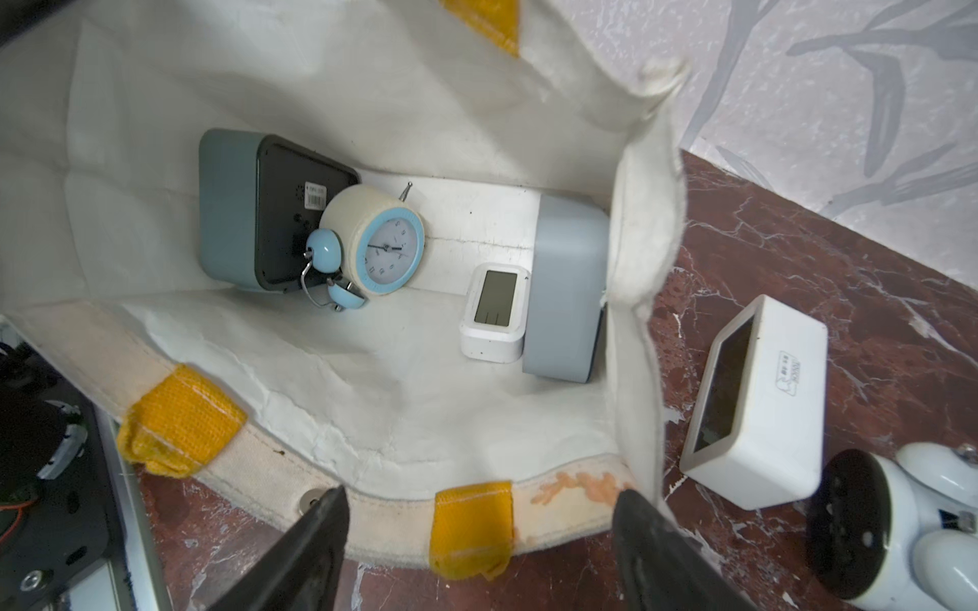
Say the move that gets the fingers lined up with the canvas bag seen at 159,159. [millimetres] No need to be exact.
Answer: 193 millimetres to the left / 70 millimetres up
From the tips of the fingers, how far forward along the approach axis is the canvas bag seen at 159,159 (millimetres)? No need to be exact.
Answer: about 157 millimetres
